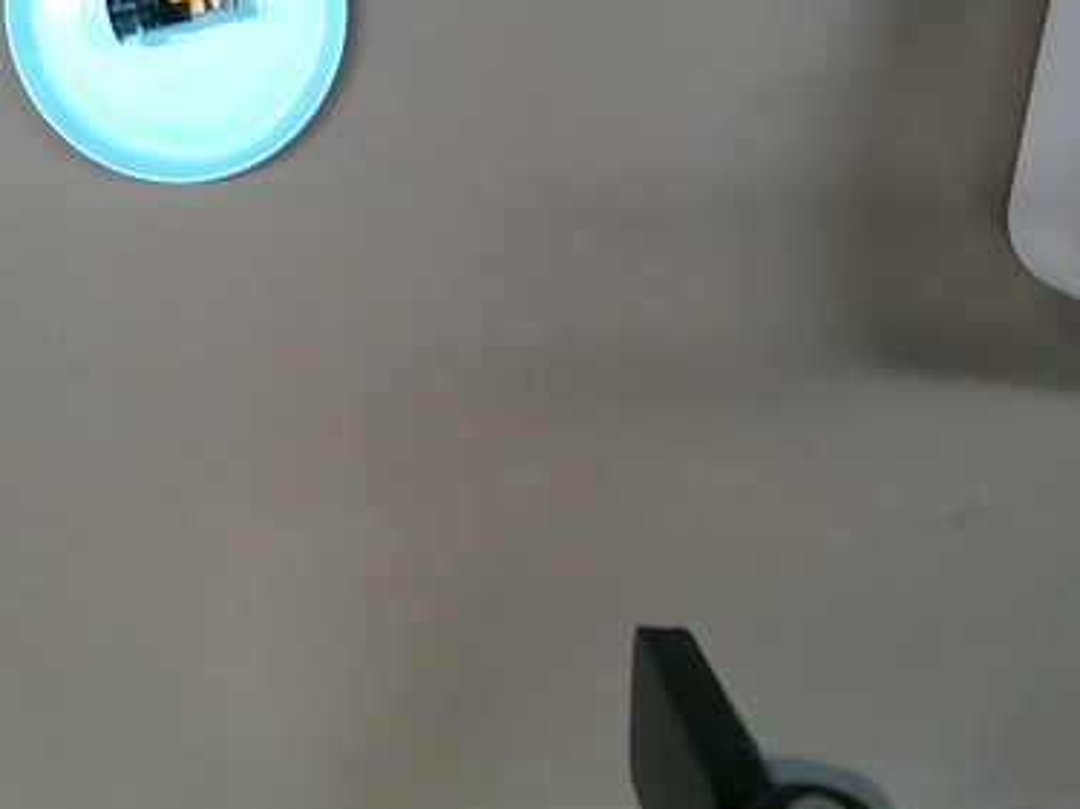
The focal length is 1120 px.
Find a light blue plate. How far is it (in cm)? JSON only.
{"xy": [197, 102], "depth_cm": 61.5}
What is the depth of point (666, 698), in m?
0.131
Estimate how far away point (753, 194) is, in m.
0.622
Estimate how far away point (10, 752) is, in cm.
69.6
